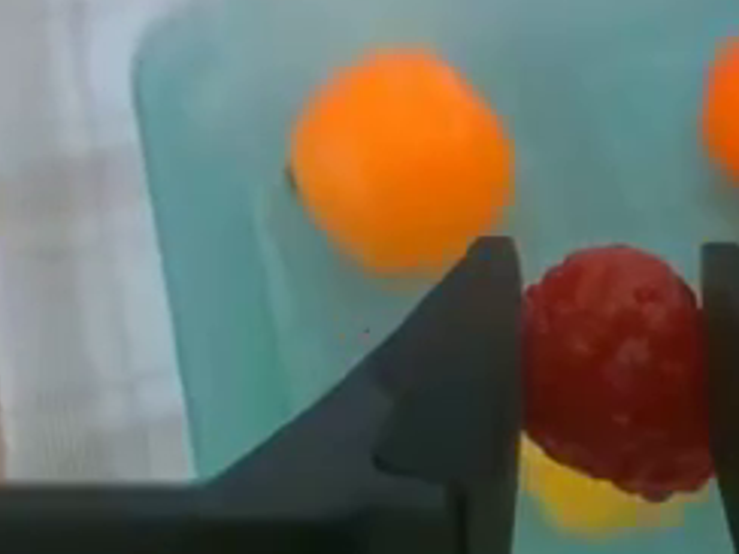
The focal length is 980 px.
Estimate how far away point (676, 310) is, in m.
0.103
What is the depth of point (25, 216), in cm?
26.4
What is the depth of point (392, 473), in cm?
6.0
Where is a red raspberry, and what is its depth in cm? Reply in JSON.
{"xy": [613, 361], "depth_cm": 9.9}
